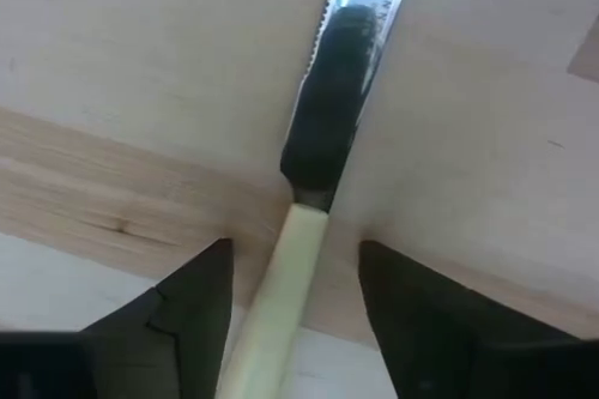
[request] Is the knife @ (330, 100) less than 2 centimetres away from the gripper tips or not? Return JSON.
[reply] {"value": false}
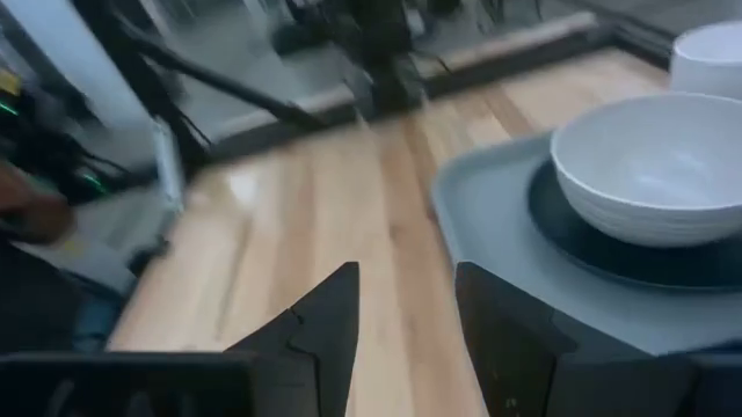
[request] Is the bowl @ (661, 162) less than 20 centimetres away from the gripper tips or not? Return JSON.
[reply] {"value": false}
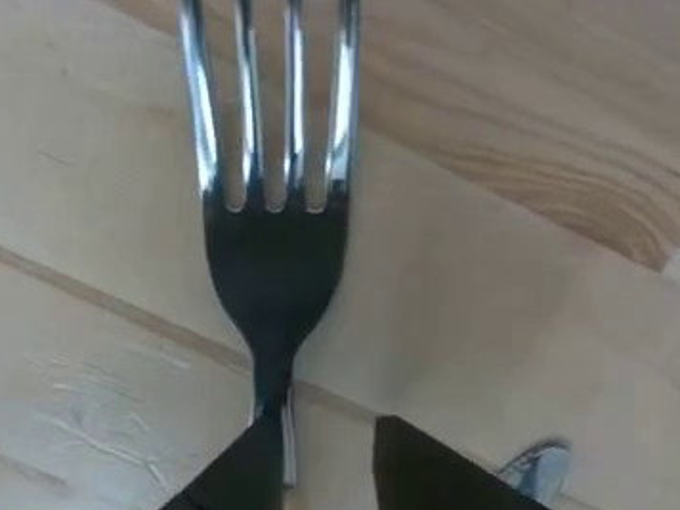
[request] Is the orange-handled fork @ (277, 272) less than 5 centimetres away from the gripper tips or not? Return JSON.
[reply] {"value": true}
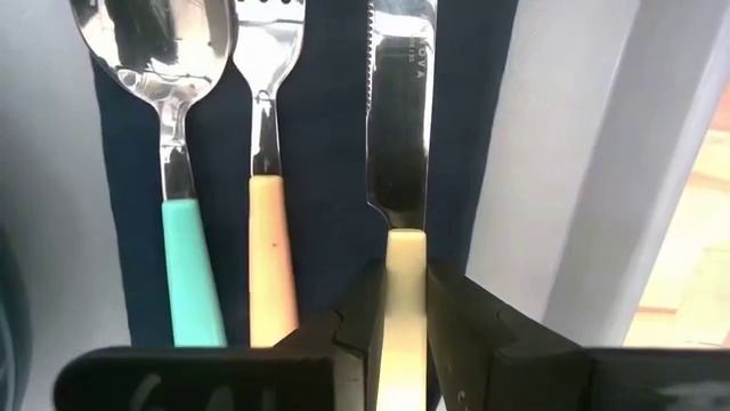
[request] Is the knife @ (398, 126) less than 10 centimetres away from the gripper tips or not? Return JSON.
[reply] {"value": true}
